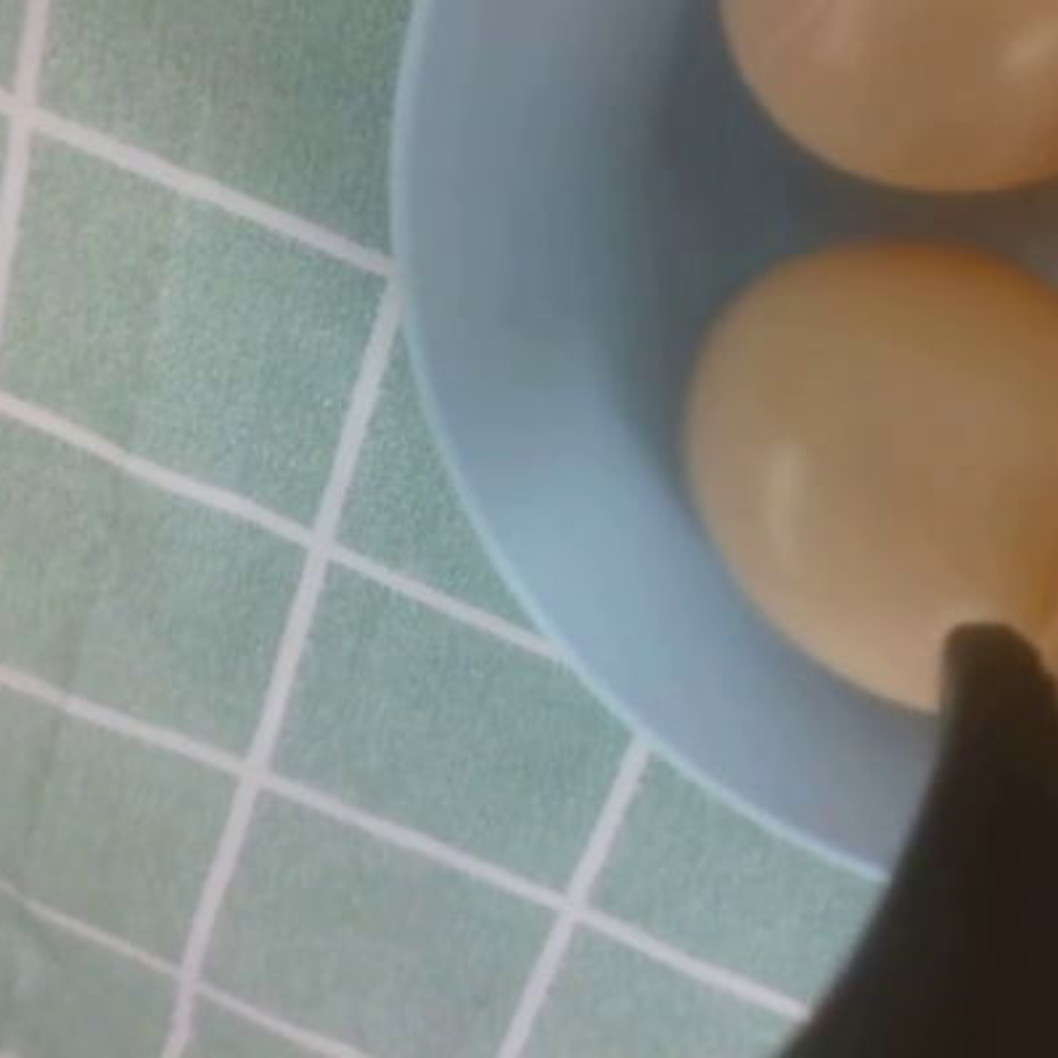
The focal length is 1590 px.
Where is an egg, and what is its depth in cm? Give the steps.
Position in the image: (919, 435)
Edge pixels: (765, 613), (1041, 285)
Size in the image = sqrt((1041 - 765)^2 + (613 - 285)^2) = 429 px
Physical size: about 4.1 cm
Distance from the camera = focal length * physical size / size in the image = 1590 * 4.1 / 429 = 15.2 cm
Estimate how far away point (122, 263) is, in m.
0.197
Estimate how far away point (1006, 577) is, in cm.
14.4
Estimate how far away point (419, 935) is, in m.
0.232
